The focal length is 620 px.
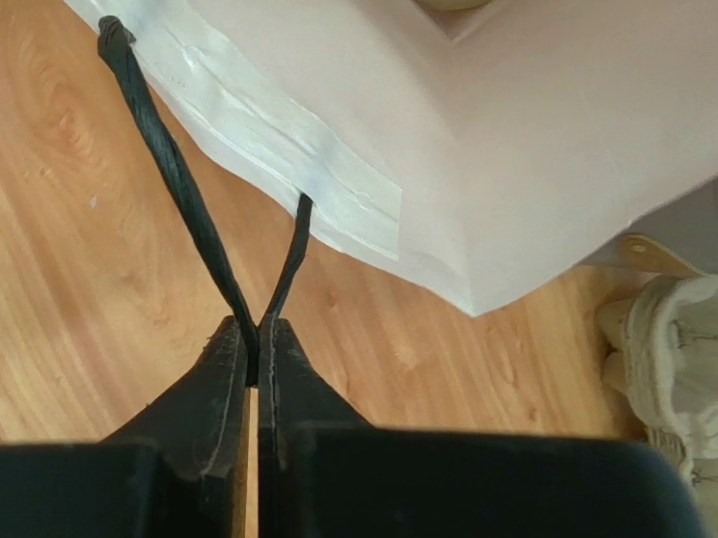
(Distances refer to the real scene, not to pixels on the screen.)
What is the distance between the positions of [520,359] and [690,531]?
16.99 inches

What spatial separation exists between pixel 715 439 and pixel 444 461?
1.608ft

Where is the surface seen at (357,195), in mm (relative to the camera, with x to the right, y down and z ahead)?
(-1, -25, 212)

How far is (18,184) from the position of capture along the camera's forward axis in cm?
28.1

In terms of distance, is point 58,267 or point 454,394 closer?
point 58,267

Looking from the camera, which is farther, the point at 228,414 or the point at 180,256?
the point at 180,256

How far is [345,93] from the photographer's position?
231 mm

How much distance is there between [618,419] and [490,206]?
0.34m

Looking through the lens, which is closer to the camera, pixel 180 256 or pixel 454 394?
pixel 180 256

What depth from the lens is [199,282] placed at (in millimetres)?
332

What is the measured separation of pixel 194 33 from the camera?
0.19 meters

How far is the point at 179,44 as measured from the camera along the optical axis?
0.18 meters

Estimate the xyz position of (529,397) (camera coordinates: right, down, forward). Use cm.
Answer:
(11.6, 9.0, 46.0)

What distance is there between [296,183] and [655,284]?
0.33 m

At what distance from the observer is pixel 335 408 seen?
0.09 m

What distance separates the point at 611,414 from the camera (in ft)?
1.65

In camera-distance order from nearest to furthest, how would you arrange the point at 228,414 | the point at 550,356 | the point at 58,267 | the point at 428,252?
the point at 228,414 → the point at 428,252 → the point at 58,267 → the point at 550,356

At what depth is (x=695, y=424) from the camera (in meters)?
0.45

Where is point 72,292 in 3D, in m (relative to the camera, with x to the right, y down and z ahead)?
(-0.145, 0.012, 0.297)

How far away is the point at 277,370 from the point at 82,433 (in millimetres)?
246

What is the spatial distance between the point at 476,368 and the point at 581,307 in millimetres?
102

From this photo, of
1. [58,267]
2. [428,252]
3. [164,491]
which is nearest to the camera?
[164,491]

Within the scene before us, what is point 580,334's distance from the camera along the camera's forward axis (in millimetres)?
482
